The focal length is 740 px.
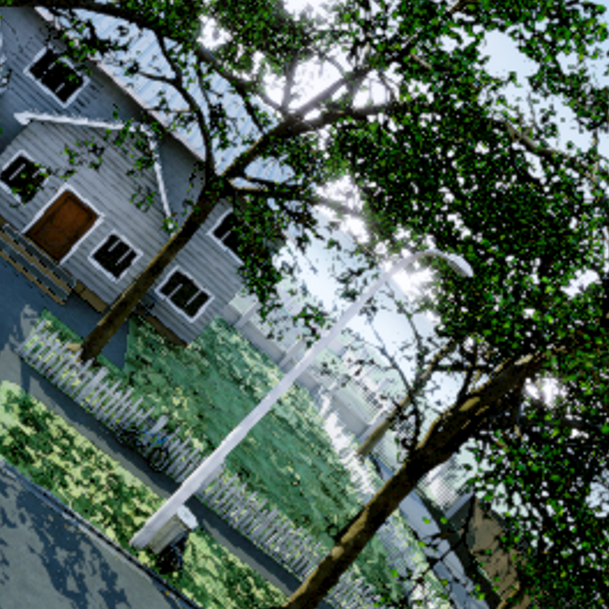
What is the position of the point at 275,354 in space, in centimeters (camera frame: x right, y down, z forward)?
(-182, 246, 4244)

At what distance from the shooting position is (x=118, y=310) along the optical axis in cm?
2018

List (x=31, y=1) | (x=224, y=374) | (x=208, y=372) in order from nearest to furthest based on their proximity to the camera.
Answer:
(x=31, y=1) → (x=208, y=372) → (x=224, y=374)

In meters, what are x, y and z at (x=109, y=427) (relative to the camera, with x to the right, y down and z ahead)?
(-5.05, 2.99, 19.16)

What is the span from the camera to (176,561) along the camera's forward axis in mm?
16136

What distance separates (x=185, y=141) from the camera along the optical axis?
26.3 meters

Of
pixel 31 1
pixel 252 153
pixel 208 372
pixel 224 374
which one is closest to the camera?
pixel 31 1

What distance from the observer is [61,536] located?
46.7ft

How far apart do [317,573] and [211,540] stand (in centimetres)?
270

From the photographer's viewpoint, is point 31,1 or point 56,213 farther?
point 56,213

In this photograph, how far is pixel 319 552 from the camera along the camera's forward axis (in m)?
23.4

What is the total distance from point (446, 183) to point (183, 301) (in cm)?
1560

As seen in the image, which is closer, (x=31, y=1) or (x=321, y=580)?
(x=31, y=1)

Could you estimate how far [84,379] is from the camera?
61.2 feet

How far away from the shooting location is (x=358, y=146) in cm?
1466

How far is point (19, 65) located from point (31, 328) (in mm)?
10964

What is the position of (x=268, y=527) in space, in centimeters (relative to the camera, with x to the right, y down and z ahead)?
(-115, 614, 2236)

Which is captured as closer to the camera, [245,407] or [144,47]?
[144,47]

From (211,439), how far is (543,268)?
12450mm

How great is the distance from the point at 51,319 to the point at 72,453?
19.3 ft

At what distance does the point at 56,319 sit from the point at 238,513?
24.8 ft

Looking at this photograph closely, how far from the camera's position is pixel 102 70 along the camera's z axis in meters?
25.0

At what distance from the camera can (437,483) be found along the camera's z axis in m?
49.8
